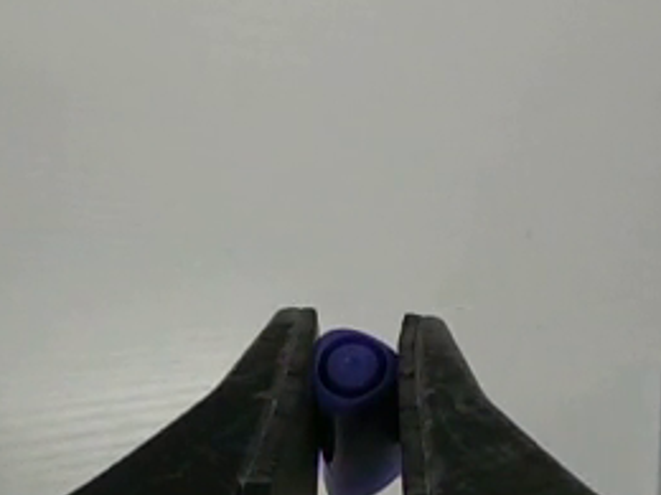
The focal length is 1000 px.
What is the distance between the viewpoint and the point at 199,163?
43.9 cm

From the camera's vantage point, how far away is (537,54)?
0.57 meters

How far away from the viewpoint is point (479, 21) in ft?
1.82

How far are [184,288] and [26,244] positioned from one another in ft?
0.22

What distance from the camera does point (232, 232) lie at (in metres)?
0.44

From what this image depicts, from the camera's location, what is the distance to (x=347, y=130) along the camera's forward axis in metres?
0.49

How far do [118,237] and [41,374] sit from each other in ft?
0.21

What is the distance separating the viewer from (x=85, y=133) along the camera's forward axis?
0.41 metres

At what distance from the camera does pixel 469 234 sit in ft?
1.69

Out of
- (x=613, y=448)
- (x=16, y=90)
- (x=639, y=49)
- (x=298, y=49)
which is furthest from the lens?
(x=639, y=49)

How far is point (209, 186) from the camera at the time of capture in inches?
17.32

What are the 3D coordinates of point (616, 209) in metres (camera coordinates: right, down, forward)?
(0.170, -0.023, 0.582)

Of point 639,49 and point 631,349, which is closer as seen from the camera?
point 631,349

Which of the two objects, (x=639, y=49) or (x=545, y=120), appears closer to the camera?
(x=545, y=120)

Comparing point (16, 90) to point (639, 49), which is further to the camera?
point (639, 49)

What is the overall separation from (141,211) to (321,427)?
0.991 feet

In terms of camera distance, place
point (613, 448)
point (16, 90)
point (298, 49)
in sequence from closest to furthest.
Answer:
point (16, 90) → point (298, 49) → point (613, 448)

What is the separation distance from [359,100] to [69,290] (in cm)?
17.7

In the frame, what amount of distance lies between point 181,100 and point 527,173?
0.676 ft

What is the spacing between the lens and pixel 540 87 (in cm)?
56.9

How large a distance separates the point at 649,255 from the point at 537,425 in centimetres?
14.3

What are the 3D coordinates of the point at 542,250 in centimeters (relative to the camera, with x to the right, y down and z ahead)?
(11.7, 0.1, 54.1)

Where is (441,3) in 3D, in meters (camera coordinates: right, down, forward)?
(0.061, -0.134, 0.541)
